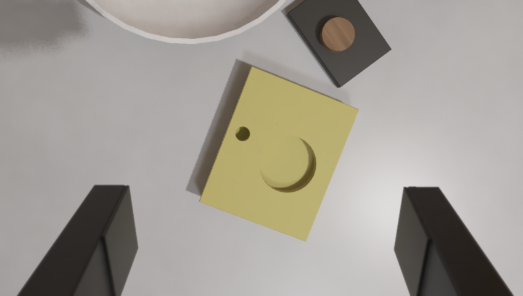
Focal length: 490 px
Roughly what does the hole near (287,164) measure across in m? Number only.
0.04

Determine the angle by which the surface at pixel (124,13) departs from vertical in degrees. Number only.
34

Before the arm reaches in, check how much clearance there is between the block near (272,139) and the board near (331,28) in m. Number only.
0.01

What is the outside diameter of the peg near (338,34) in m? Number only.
0.02

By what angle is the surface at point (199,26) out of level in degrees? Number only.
51

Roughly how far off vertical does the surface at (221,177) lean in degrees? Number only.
90

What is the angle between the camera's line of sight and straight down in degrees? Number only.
6

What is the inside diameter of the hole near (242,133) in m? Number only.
0.01

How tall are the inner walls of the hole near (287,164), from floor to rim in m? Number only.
0.01

